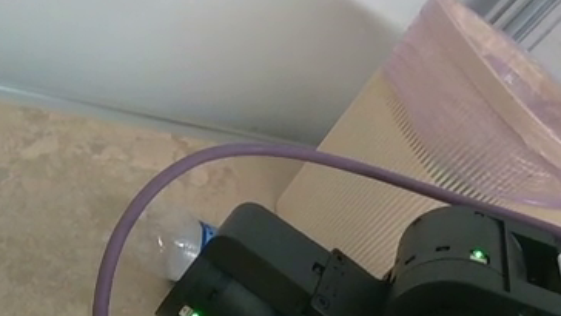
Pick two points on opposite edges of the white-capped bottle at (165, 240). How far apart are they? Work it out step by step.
Real size: about 6.0 cm
Opposite edges: (145, 267), (187, 212)
Apparent size = sqrt((187 - 145)^2 + (267 - 212)^2) = 69 px
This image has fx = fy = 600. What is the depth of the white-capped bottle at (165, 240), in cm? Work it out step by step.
Depth = focal length * real size / apparent size = 600 * 6.0 / 69 = 52.2 cm
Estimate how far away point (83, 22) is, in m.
0.65
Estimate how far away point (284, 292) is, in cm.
26.0
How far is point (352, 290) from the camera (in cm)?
27.3
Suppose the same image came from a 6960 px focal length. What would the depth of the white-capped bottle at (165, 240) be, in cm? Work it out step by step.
Depth = focal length * real size / apparent size = 6960 * 6.0 / 69 = 605.2 cm
